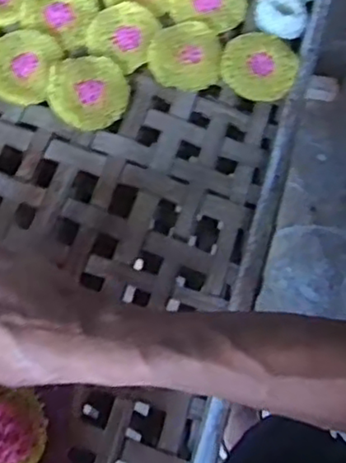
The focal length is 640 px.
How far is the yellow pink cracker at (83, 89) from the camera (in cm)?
62.0
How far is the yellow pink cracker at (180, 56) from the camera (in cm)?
63.9
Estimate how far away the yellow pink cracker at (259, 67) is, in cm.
64.4
